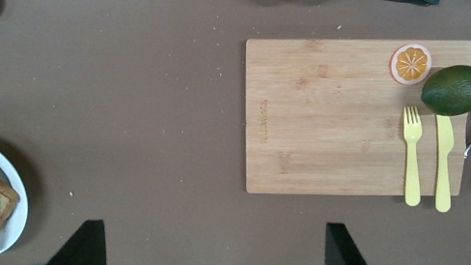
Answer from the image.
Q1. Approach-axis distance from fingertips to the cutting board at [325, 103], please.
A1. 38.4 centimeters forward.

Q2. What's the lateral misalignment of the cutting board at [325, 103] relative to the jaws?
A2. For the cutting board at [325, 103]: 13.4 centimeters right.

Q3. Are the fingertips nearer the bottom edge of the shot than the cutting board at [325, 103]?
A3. Yes.

